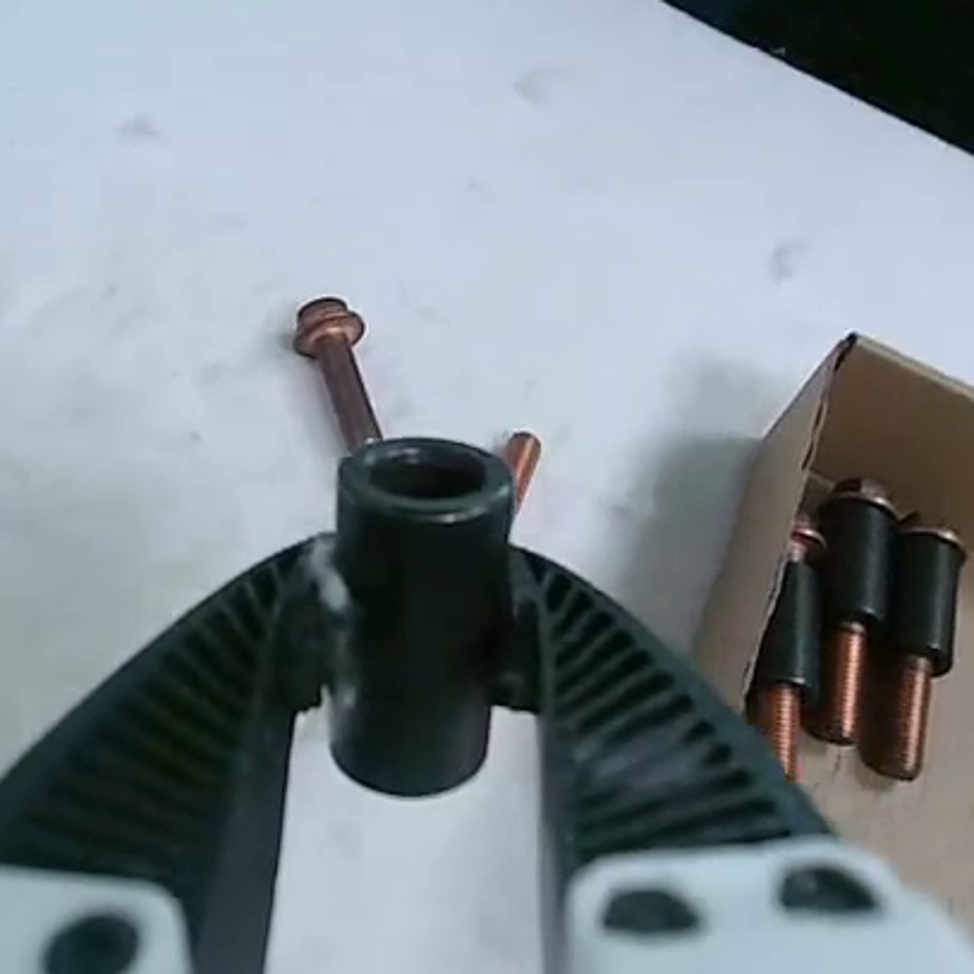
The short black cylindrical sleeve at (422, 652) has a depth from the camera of 11.6 centimetres.
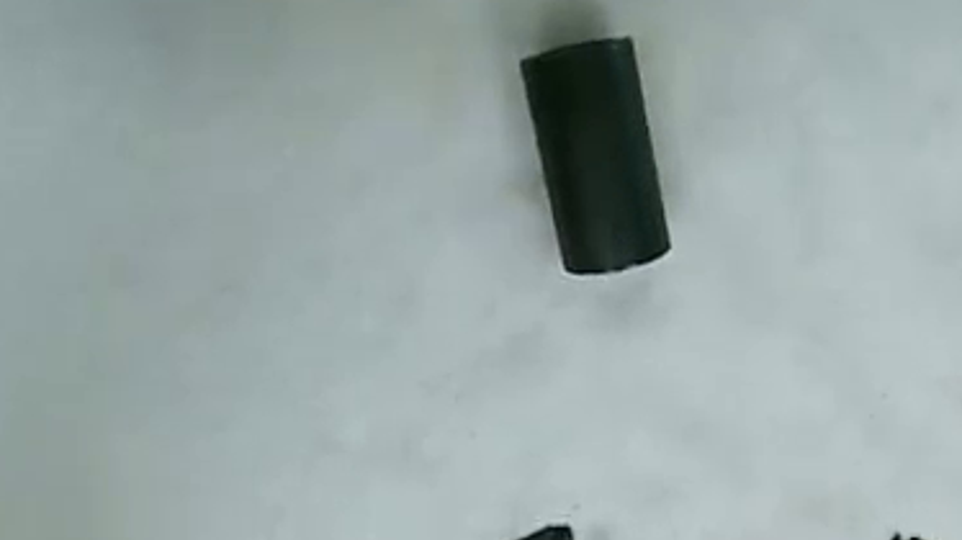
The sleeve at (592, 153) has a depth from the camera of 17.4 centimetres.
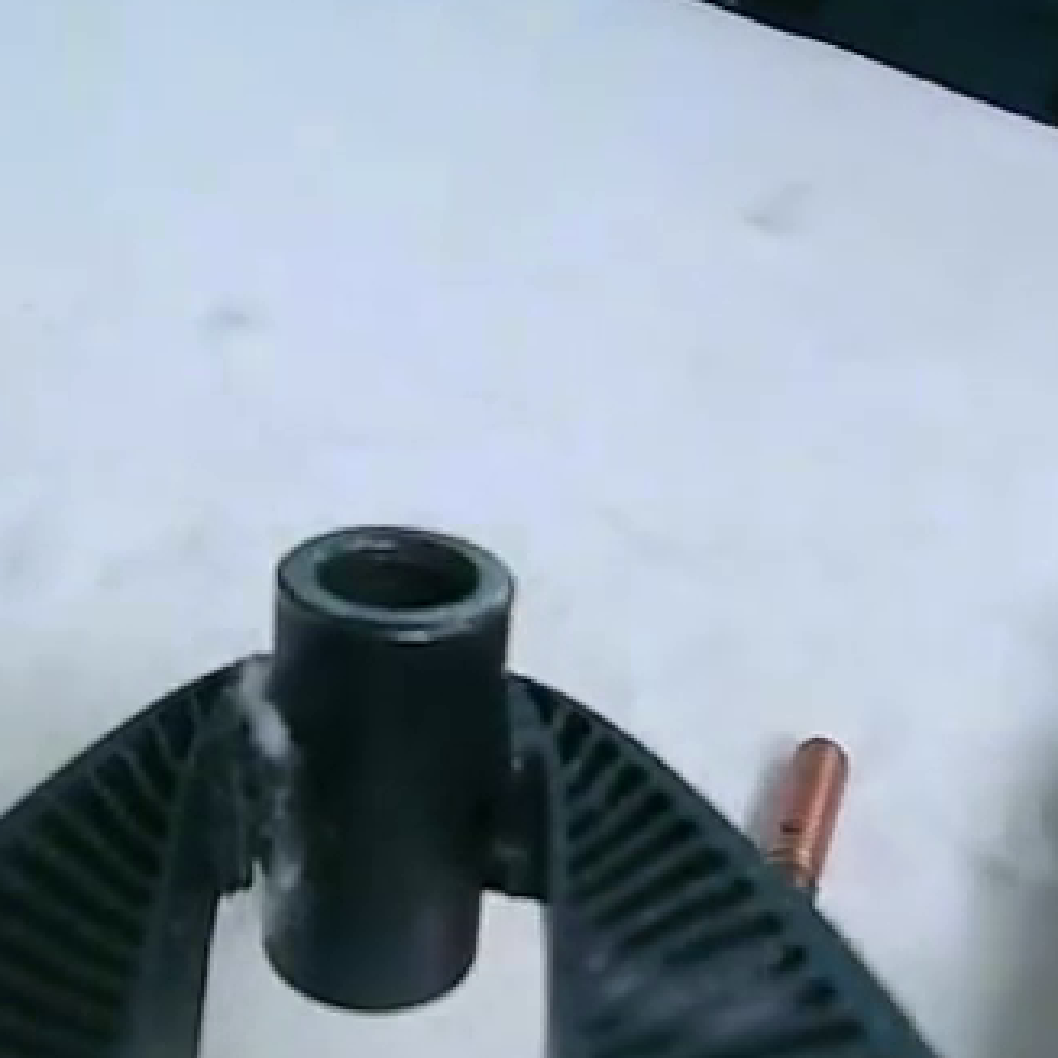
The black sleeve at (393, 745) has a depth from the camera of 11.2 centimetres.
